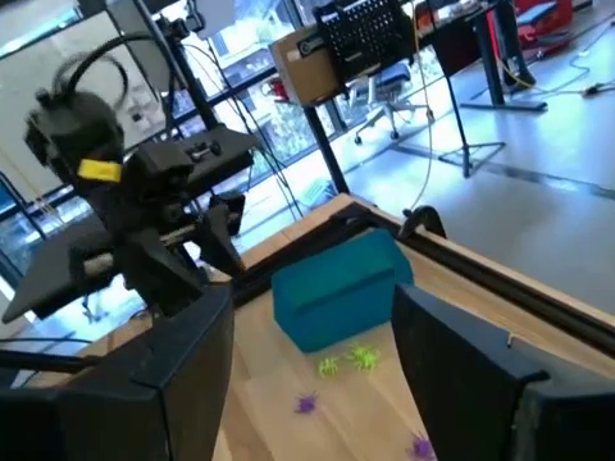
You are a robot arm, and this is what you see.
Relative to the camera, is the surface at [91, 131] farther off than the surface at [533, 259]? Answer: no
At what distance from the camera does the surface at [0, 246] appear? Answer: From the lens, the surface at [0, 246] is about 316 cm away.
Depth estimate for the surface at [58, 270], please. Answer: The camera sees the surface at [58, 270] at a depth of 109 cm.
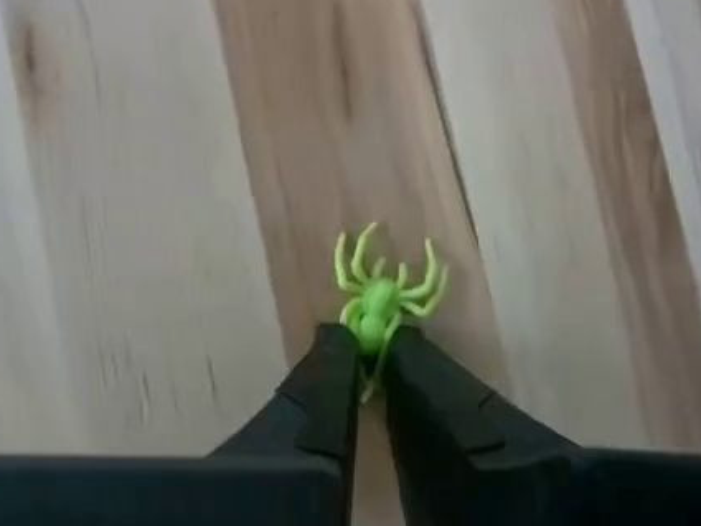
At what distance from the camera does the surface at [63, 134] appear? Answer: From the lens, the surface at [63, 134] is about 10 cm away.
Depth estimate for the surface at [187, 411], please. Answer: The camera sees the surface at [187, 411] at a depth of 10 cm.
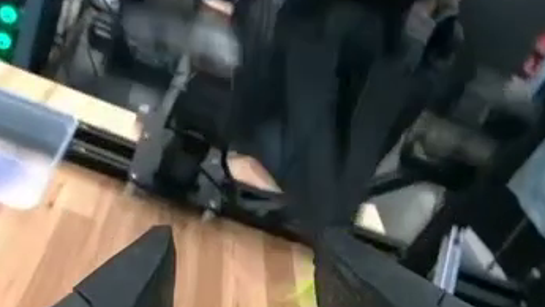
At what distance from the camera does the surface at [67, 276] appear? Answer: From the lens, the surface at [67, 276] is about 48 cm away.
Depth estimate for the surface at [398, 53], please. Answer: The camera sees the surface at [398, 53] at a depth of 22 cm.
